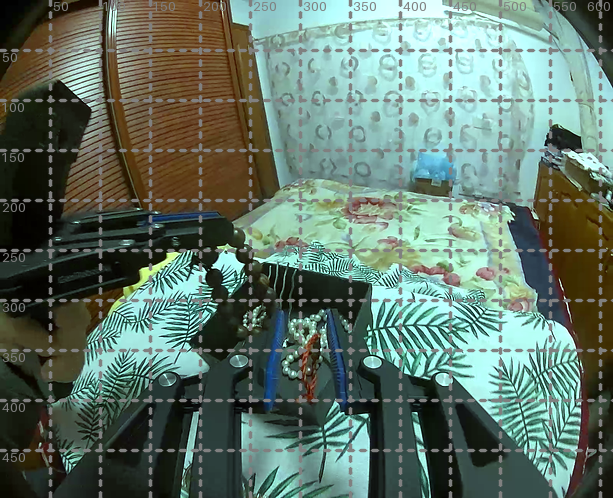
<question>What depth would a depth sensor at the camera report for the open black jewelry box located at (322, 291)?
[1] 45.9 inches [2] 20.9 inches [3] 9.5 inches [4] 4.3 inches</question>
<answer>3</answer>
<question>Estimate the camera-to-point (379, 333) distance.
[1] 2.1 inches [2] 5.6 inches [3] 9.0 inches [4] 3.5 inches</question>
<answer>3</answer>
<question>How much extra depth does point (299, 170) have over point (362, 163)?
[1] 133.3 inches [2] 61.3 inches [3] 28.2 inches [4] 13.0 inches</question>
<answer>4</answer>
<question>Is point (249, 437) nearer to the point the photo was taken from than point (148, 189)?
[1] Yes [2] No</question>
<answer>1</answer>
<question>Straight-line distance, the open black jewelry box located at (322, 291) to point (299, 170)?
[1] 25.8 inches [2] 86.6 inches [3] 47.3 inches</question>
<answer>2</answer>
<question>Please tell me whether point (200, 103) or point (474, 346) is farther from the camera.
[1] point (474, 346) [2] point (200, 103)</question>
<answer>2</answer>
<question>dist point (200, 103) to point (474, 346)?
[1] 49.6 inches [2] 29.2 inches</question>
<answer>1</answer>
